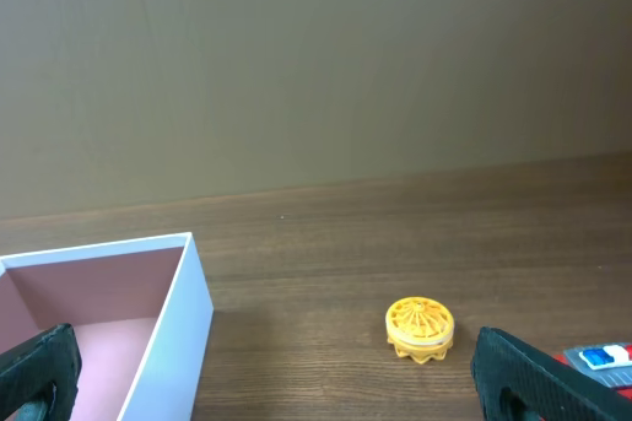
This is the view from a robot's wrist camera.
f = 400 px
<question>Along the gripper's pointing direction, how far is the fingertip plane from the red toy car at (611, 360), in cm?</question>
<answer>8.4 cm.</answer>
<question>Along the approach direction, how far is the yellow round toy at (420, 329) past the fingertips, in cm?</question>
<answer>16.4 cm.</answer>
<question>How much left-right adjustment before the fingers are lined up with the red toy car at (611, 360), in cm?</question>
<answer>Right: 17.5 cm.</answer>
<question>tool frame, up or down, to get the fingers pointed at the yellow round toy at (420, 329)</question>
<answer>Down.</answer>
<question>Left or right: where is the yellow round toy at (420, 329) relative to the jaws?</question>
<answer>Right.</answer>
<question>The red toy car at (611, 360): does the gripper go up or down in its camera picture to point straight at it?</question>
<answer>Down.</answer>
